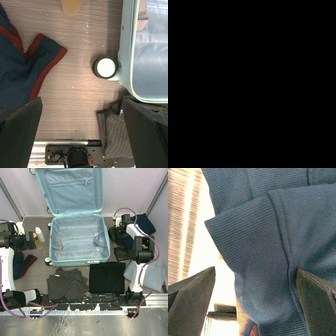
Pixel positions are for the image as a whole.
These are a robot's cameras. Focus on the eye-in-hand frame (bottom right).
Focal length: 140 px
For this image, determine the depth of the navy garment at pixel (286,238). Answer: about 0.125 m
Distance from the point at (298,222) to the point at (207,254)? Answer: about 0.109 m
The point at (207,254) or the point at (182,292), which one's closer? Answer: the point at (182,292)
Is the point at (203,288) at a shallower depth than the point at (187,292)? Write 1 for yes and 0 for no. Answer: 0
How far back from the lens is the point at (222,307)? Answer: about 0.196 m
